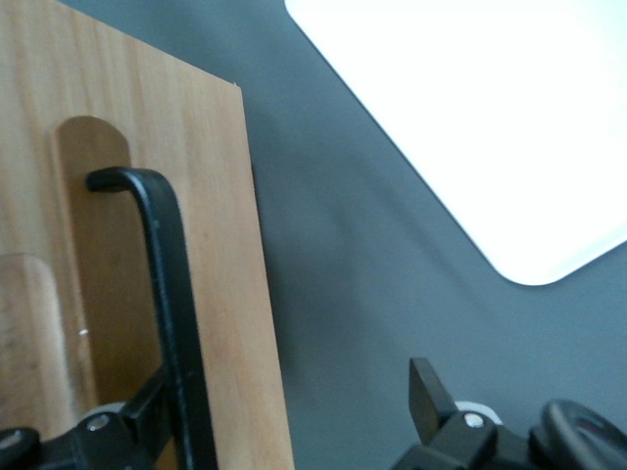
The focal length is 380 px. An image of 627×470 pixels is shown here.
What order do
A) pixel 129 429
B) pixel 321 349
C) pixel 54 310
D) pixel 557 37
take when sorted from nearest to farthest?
pixel 129 429 → pixel 54 310 → pixel 557 37 → pixel 321 349

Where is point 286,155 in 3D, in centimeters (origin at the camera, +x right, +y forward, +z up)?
(-3.4, 40.9, 8.7)

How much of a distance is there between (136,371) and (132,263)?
0.042 metres

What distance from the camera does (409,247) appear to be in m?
0.359

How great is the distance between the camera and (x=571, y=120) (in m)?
0.292

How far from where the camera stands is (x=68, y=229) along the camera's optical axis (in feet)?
0.426

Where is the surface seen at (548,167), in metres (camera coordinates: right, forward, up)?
(0.185, 0.302, 0.054)

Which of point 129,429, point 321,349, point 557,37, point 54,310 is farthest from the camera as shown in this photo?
point 321,349

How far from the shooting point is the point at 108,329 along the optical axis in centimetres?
13.7

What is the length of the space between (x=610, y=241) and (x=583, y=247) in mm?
18

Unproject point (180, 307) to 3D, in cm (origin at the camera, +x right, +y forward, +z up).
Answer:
(-4.3, 11.7, -2.3)

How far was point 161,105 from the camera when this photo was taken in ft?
0.588

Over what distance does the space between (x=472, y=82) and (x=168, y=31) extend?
0.369 metres

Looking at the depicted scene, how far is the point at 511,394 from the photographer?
0.331 metres

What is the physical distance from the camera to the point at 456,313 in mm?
345

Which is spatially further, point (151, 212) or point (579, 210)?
point (579, 210)

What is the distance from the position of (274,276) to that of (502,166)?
258 millimetres

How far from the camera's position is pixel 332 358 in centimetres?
40.8

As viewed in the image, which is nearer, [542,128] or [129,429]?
[129,429]

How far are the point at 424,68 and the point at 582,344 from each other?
0.269m

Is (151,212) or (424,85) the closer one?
(151,212)

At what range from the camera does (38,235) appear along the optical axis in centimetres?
12.4

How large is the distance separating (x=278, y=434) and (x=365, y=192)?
23.0 cm
